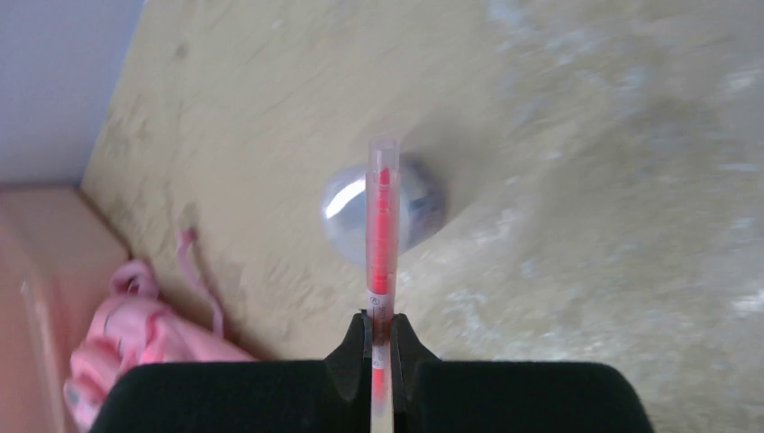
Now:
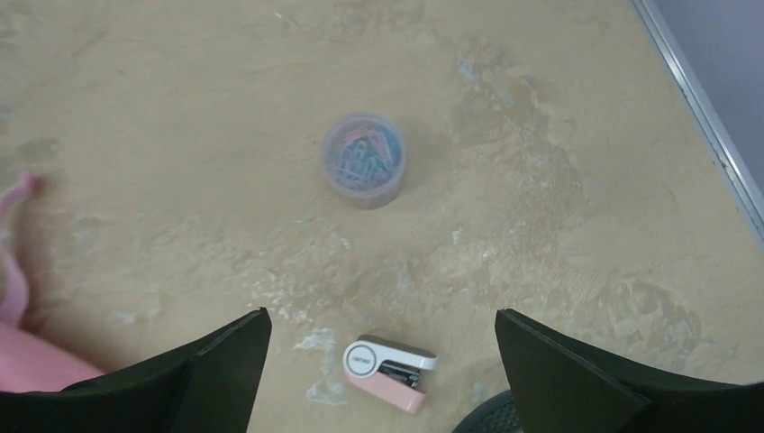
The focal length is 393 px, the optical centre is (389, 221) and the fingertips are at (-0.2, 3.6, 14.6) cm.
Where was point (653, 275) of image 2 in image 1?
out of view
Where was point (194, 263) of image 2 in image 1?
[299, 297]
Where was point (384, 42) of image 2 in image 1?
[382, 13]
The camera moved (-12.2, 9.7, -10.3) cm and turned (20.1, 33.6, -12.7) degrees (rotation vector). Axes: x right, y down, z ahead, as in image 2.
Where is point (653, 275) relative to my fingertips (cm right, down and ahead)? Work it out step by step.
In image 1: out of view, so can't triangulate
Depth ~ 30.1 cm
Right of the camera ~ 20.6 cm
Down from the camera ~ 4.2 cm
Offset = (right, down, depth) - fingertips = (20.6, 4.2, 30.1) - (-0.2, 3.6, 14.6) = (20.8, 0.6, 15.5) cm
If I closed now, would that point be between the fingertips? no
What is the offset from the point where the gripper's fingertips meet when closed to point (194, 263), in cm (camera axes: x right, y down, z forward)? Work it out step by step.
In image 1: (299, 297)
Lens distortion: small
With the camera's turn undone = (299, 297) rotated by (-20.1, -33.6, 12.7) degrees = (-133, 467)
Shift in x = -133 - 194 = -327 px
Pixels from centre = -133 - 389 = -522 px
Depth = (focal length * move right - pixels from centre * move ahead) / shift = (393 * (-12.2) - (-522) * (-10.3)) / (-327) = (-4794.6 - 5376.6) / (-327) = -10171.2 / (-327) = 31.1 cm
Right of the camera = (x - centre x) * depth / focal length = (194 - 389) * 31.1 / 393 = -15.4 cm
Down from the camera = (y - centre y) * depth / focal length = (263 - 221) * 31.1 / 393 = 3.3 cm
Offset = (right, down, depth) - fingertips = (-15.4, 3.3, 31.1) - (-0.2, 3.6, 14.6) = (-15.2, -0.3, 16.5) cm
If I closed now, would that point be between the fingertips? no
